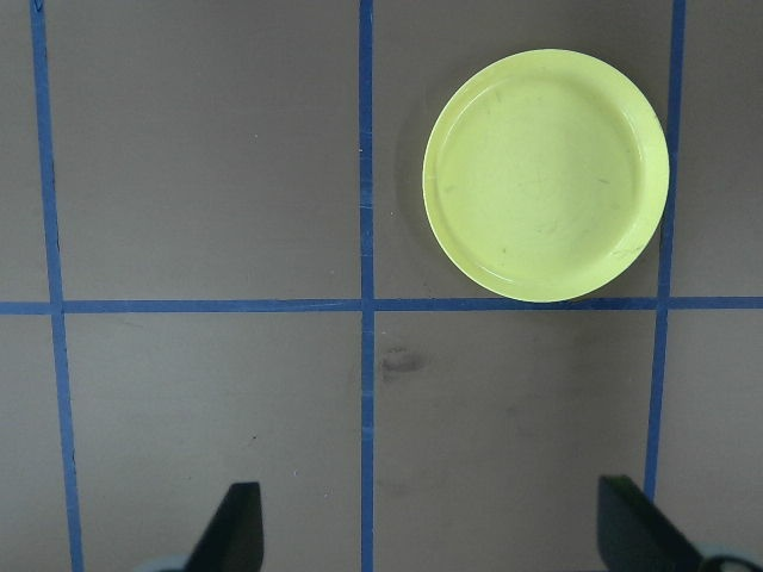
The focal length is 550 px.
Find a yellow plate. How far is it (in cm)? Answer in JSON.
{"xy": [547, 173], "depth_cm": 42.6}
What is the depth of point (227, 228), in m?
0.43
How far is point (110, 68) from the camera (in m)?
0.41
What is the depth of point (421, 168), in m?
0.43
